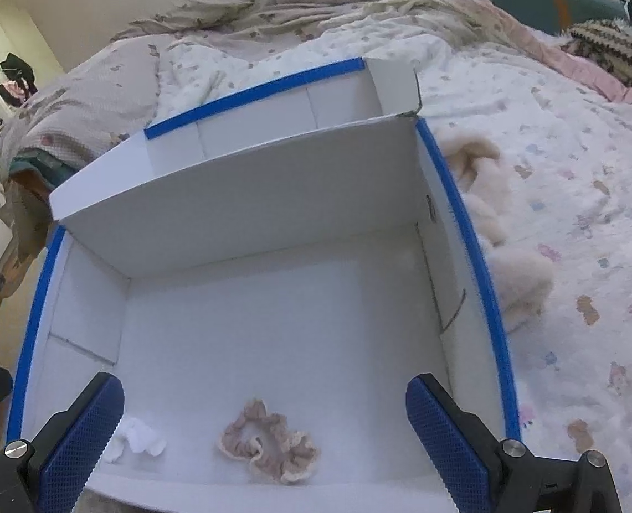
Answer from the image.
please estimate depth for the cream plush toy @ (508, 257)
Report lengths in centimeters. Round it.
about 24 centimeters
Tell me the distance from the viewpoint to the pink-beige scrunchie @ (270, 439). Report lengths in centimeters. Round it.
about 23 centimeters
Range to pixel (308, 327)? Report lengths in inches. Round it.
about 11 inches
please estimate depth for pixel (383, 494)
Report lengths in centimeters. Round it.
about 16 centimeters
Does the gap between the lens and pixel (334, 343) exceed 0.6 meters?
no
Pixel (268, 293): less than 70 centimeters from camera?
yes
